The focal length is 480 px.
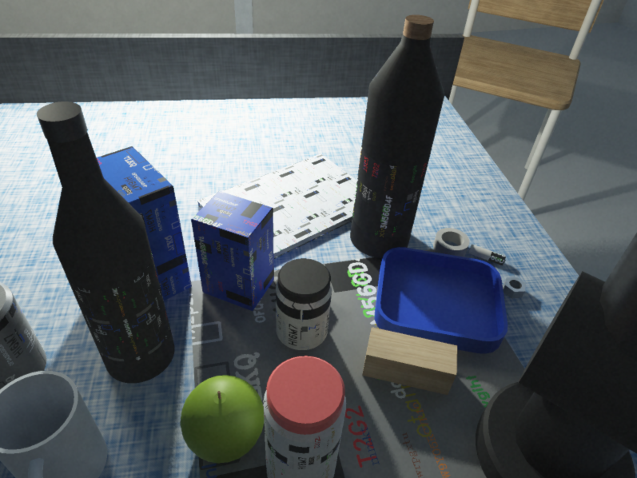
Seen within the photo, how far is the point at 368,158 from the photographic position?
59.7 cm

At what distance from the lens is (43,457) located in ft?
1.24

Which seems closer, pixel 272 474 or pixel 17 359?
pixel 272 474

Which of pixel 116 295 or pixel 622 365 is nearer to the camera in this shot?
pixel 622 365

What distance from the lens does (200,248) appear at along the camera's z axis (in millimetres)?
564

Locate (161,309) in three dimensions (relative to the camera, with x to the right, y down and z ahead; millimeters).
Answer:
(-161, 72, 492)

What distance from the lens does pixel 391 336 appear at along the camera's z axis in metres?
0.54

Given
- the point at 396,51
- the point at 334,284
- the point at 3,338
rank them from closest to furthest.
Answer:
the point at 3,338
the point at 396,51
the point at 334,284

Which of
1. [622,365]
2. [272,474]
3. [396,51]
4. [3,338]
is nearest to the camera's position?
[622,365]

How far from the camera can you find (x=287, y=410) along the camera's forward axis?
35.2cm

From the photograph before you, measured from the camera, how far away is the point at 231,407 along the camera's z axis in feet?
1.42

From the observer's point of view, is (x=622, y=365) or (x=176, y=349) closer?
(x=622, y=365)

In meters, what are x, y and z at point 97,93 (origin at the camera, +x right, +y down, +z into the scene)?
(-0.446, -0.294, 0.971)

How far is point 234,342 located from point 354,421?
0.17m

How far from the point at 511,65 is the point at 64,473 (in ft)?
5.52

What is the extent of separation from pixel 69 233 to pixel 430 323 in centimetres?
41.5

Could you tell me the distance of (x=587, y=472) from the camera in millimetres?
409

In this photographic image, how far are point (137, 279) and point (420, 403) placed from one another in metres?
0.32

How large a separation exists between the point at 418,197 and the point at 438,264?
0.344ft

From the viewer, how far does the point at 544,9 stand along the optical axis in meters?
1.65

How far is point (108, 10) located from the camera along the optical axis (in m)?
2.46

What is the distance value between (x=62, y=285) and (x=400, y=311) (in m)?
0.43

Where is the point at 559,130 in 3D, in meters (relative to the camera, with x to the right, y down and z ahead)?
(1.128, -0.507, 2.260)
